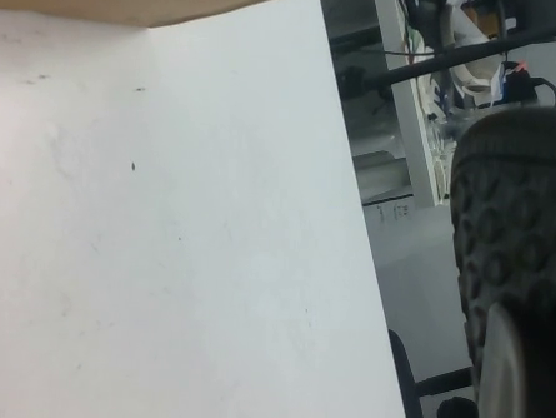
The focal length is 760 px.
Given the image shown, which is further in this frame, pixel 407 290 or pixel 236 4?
pixel 407 290

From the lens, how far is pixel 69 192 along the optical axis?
1.121 feet

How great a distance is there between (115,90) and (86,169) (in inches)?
2.15

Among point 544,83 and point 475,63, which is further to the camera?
point 544,83

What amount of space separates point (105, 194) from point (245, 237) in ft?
0.498

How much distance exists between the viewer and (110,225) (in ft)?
1.198

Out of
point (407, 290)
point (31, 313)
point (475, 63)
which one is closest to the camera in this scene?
point (31, 313)

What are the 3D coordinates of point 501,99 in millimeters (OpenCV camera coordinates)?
(523, -256, 1761)

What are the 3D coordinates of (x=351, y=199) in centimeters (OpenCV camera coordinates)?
(7.4, -0.9, 75.6)

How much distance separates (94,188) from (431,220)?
2549 millimetres

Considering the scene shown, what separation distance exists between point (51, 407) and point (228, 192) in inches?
8.36

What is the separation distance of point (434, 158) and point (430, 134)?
0.045 m

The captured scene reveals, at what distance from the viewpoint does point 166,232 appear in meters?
0.412

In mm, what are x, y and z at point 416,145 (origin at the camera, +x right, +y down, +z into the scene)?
(244, -111, 1326)

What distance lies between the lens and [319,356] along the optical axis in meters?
0.594

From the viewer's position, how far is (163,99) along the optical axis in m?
0.434

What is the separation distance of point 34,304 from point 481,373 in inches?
9.19

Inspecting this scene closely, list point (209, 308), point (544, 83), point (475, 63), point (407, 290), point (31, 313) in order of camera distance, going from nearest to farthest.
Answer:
point (31, 313) < point (209, 308) < point (475, 63) < point (544, 83) < point (407, 290)

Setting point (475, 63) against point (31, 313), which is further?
point (475, 63)

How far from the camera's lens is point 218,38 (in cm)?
52.0

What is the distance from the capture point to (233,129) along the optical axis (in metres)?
0.517

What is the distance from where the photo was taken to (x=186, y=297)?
41.9 cm

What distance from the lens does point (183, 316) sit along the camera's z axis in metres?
0.413
